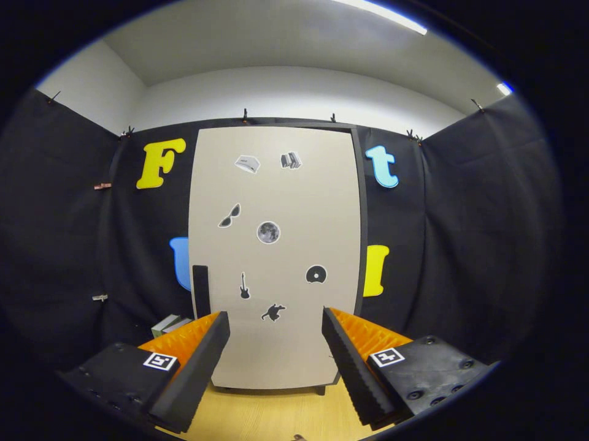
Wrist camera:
> What's the depth of the point at 176,142 in this frame?
a: 80.2 cm
b: 123.2 cm
a
> depth from camera for the point at 218,104
a: 150.1 cm
b: 67.0 cm
c: 44.7 cm
d: 100.3 cm
d
> Okay, the point at 409,211 versus the point at 161,261: which one's closer to the camera?
a: the point at 409,211
b: the point at 161,261
b
> Find the distance between the point at 396,269 and the camera.
a: 84.1 cm
b: 148.7 cm
a
> Which one's further back, the point at 380,196 or the point at 389,123?
a: the point at 389,123
b: the point at 380,196
a
> What is the Euclidean distance between the point at 409,211 and the point at 389,123?
a: 238.7 cm
b: 69.3 cm
c: 128.6 cm
d: 443.1 cm
b
